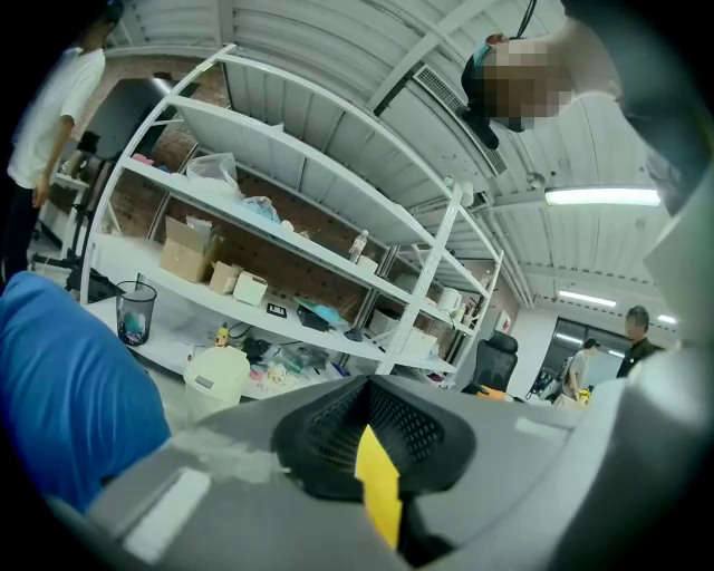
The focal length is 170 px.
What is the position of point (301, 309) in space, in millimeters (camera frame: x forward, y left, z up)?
(968, 356, -126)

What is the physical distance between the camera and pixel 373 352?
100.1cm

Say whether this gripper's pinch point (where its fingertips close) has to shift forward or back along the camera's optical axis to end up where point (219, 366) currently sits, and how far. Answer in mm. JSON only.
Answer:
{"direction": "forward", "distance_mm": 400}

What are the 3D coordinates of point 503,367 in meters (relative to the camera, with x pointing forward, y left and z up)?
(1.236, -1.357, -0.756)

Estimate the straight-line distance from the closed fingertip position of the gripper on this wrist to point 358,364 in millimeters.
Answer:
1618

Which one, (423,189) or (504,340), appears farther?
(504,340)

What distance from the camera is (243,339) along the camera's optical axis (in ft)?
3.303

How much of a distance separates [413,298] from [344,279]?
26.42 inches

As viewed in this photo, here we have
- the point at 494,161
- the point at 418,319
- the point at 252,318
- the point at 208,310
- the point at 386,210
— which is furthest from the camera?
the point at 418,319

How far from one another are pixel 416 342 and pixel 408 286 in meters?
0.581

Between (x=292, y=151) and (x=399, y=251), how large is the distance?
1.206 m

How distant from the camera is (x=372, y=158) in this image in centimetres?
106.9

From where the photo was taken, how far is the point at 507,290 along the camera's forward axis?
10.087ft

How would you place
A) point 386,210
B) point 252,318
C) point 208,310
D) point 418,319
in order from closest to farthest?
point 252,318 < point 386,210 < point 208,310 < point 418,319

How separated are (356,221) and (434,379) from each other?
1.509m

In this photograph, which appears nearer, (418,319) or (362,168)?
(362,168)

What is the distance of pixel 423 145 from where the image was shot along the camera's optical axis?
52.43 inches

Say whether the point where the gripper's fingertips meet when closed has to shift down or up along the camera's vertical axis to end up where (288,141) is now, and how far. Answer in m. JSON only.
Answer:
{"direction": "up", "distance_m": 0.740}

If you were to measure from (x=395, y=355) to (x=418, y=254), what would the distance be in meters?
0.732

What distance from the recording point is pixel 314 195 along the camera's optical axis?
1146 mm

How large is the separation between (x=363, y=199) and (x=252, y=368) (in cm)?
120.5

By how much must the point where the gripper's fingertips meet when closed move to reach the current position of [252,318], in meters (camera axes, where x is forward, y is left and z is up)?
(0.583, 0.510, -0.085)

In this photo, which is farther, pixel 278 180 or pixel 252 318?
pixel 278 180

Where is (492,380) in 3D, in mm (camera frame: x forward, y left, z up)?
(1210, -1213, -858)

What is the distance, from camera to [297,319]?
0.908 metres

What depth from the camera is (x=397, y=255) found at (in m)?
1.621

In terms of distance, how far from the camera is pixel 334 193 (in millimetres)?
1004
